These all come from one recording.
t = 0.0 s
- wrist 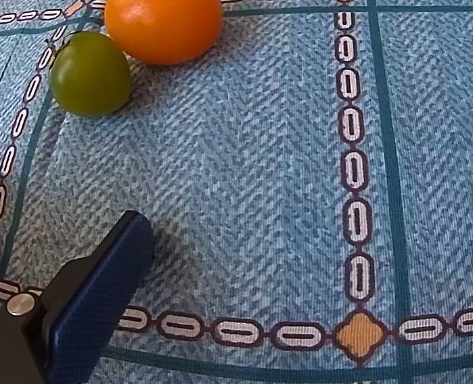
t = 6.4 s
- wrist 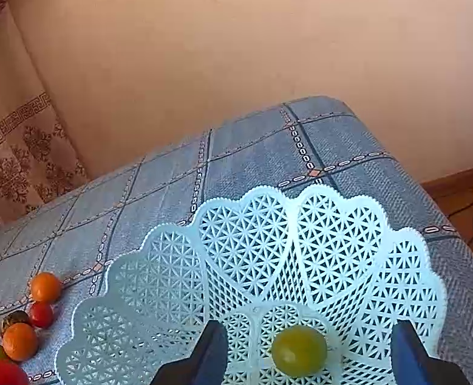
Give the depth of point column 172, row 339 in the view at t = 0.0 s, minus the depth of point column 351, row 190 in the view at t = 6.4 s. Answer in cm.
-20.9

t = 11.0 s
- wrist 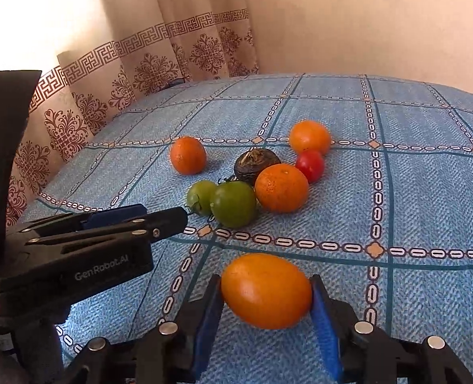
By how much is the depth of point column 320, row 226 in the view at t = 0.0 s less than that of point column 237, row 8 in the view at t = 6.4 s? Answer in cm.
93.6

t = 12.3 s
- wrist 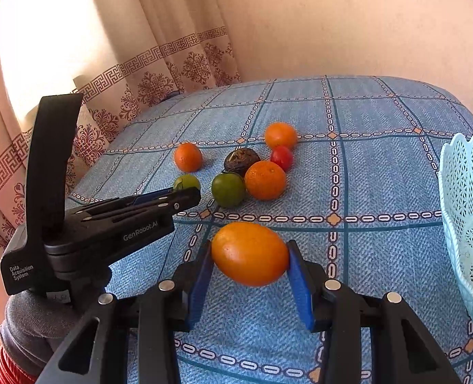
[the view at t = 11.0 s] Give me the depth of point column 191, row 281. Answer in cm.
15.9

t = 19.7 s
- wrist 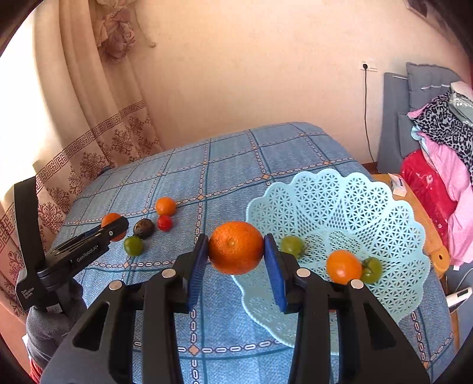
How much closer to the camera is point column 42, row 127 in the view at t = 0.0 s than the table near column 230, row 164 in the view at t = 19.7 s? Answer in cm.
25.1

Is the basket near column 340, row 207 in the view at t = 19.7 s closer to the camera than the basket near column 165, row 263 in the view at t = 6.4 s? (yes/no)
yes

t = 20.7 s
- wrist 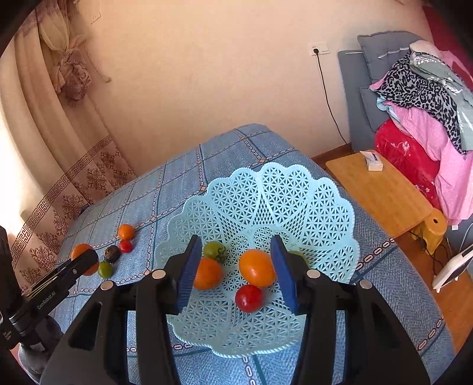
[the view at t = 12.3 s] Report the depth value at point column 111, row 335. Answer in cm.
4.9

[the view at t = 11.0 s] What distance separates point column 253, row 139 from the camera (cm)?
27.8

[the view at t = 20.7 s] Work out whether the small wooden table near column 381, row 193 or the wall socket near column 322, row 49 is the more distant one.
wall socket

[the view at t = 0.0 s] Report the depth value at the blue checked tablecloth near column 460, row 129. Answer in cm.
11.8

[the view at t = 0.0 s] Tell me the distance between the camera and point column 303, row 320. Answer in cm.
10.6

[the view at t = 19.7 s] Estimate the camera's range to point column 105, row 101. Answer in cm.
60.3

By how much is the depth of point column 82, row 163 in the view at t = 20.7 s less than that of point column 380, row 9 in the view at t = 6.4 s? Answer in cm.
35.2

